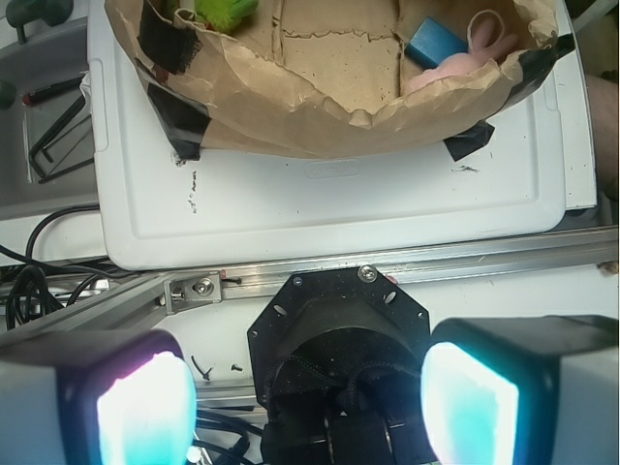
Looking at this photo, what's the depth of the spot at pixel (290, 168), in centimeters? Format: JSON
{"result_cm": 27.6}

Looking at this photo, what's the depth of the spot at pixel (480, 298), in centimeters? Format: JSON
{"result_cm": 28.0}

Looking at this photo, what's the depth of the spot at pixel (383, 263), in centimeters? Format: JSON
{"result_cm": 27.5}

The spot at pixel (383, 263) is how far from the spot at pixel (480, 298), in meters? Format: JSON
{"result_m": 0.096}

